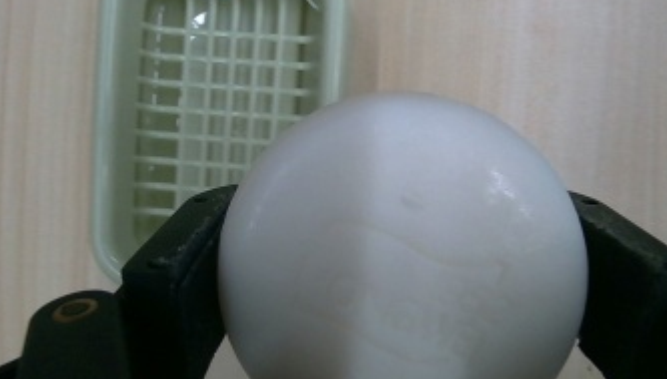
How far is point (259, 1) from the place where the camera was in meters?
0.16

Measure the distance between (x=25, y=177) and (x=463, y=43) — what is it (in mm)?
193

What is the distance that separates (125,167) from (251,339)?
11.1cm

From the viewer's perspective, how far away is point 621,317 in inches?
2.76

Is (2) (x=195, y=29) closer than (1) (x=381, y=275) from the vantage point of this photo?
No

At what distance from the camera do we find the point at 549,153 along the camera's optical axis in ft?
0.57

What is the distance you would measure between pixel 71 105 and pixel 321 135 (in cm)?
16.1

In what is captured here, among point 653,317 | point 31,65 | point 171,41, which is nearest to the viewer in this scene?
point 653,317

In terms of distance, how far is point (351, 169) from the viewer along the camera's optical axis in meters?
0.07

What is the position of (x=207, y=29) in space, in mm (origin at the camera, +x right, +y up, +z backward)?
(-47, 61, -165)

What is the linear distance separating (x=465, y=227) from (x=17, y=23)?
209 millimetres

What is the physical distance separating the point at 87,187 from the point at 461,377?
6.94 inches

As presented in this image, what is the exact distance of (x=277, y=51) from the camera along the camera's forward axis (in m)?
0.17

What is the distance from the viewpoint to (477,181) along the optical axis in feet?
0.22

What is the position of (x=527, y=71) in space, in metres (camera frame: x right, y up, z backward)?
(0.079, 0.048, -0.172)

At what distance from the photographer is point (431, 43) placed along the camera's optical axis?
0.17 meters

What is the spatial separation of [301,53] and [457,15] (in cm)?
6.6

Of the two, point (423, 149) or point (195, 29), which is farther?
point (195, 29)

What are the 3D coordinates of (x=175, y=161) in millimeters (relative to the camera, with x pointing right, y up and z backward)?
(-60, 11, -168)

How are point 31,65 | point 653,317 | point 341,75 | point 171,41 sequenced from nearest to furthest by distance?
1. point 653,317
2. point 341,75
3. point 171,41
4. point 31,65

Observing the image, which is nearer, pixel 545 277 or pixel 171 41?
pixel 545 277

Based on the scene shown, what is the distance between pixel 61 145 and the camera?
0.19 metres

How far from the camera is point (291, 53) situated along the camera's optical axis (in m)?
0.16
